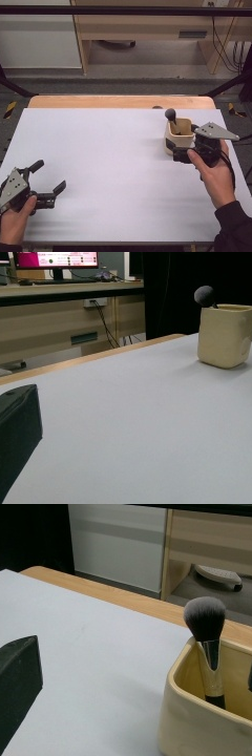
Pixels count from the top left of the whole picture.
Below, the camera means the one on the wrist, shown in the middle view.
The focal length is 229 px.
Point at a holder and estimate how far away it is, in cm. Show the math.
Location: (225, 335)
Endpoints: (198, 332), (251, 339)
Size in pixels = sqrt((251 - 198)**2 + (339 - 332)**2) = 53 px
Actual size ~ 9.7 cm
Distance = focal length * actual size / size in pixels = 229 * 9.7 / 53 = 41.9 cm
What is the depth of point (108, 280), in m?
1.713
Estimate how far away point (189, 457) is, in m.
0.226
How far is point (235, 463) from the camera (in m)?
0.217
